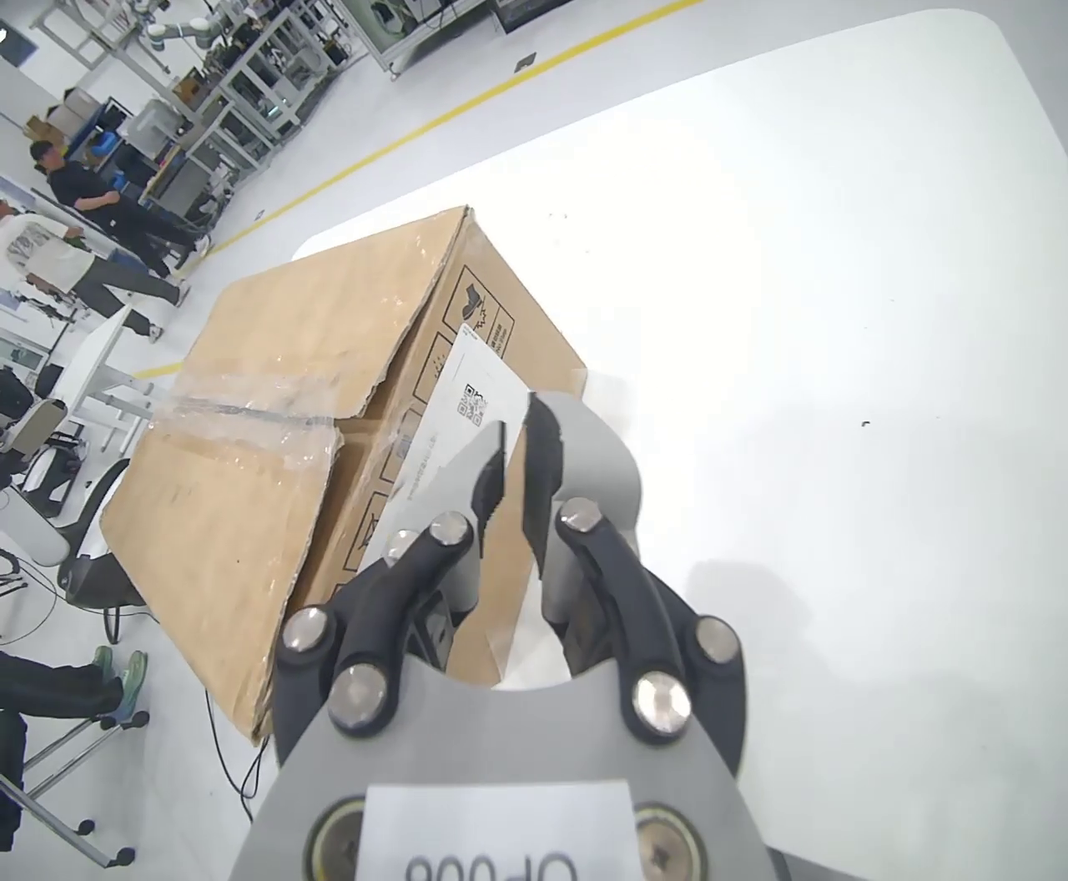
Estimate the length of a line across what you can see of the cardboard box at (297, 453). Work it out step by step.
Real size: about 27.0 cm
Edge pixels: (152, 610), (491, 245)
Apparent size = sqrt((491 - 152)^2 + (610 - 245)^2) = 498 px
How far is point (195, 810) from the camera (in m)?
1.150
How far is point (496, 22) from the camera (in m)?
2.451
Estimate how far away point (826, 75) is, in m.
0.303
